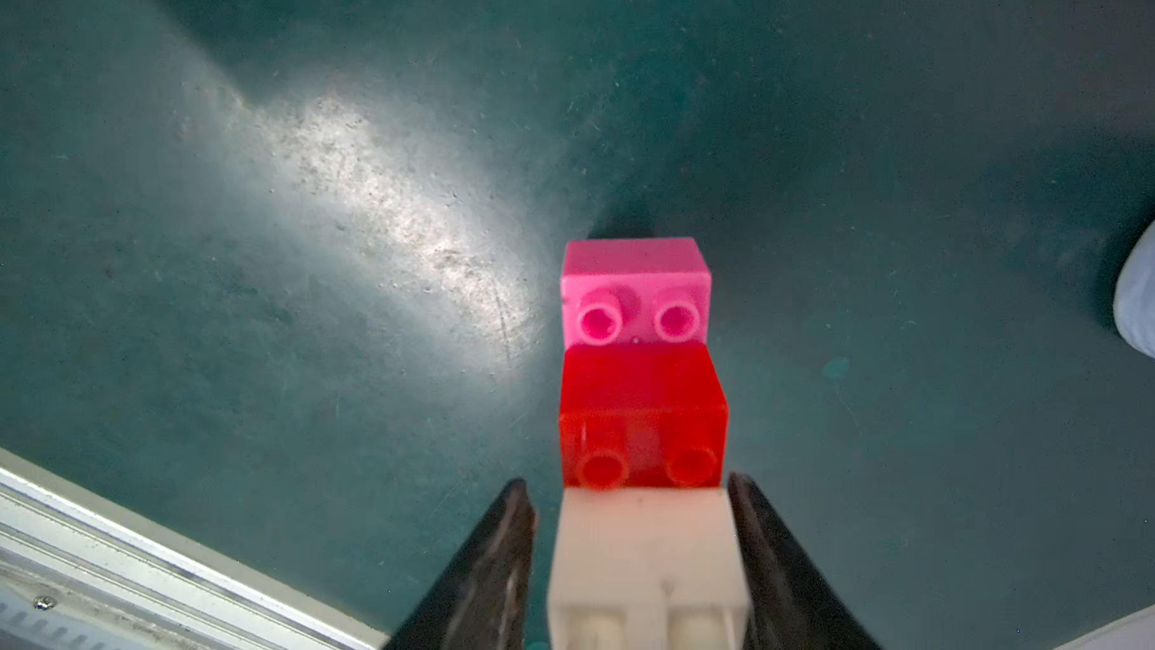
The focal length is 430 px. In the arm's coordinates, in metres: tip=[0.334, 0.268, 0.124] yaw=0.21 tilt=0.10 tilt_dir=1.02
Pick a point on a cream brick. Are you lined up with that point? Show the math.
Cream brick: at (648, 555)
Spot straight below the gripper: (604, 279)
Gap right in the image ≈ 0.004 m
Gap up in the image ≈ 0.009 m, ignoring height (the point only appears below the landing spot because of the viewpoint)
Image right, in the arm's axes = (cos(yaw), sin(yaw)) = (cos(0.21), sin(0.21)) = (0.978, 0.208)
Image up, in the arm's axes = (-sin(yaw), cos(yaw)) = (-0.208, 0.978)
Move = gap right * image right + gap up * image up = 0.004 * (0.978, 0.208) + 0.009 * (-0.208, 0.978) = (0.002, 0.010) m
Target = tip + move = (0.334, 0.268) + (0.002, 0.010) = (0.336, 0.278) m
Length of the move = sqrt(0.002^2 + 0.010^2) = 0.010 m
Lined up (within 0.02 m)? 0.010 < 0.02, so yes
